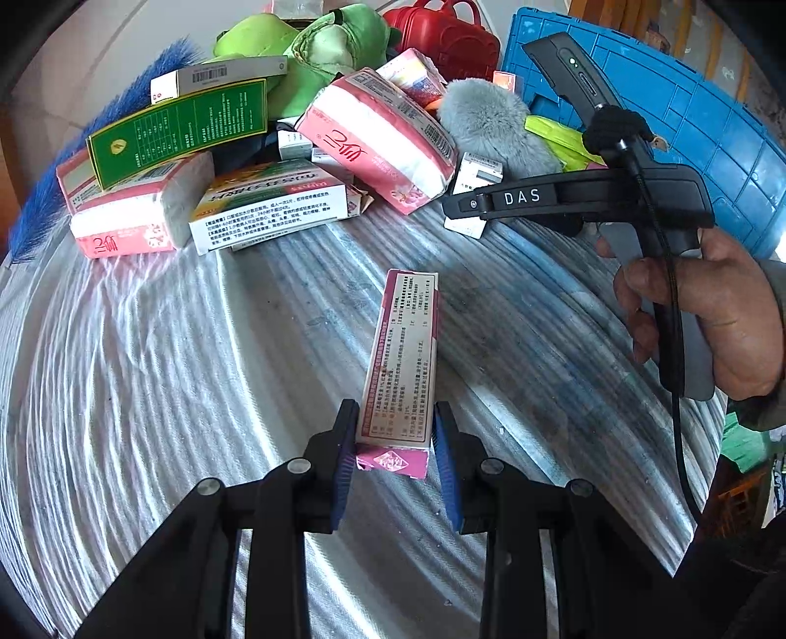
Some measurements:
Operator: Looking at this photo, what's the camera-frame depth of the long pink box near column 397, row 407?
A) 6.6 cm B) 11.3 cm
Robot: B)
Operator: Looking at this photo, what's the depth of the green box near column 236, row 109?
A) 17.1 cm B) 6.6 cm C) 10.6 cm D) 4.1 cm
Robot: A)
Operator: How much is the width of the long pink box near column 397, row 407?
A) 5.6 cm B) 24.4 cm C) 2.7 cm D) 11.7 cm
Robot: C)
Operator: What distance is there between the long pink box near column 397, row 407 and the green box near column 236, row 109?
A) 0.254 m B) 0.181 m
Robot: A)
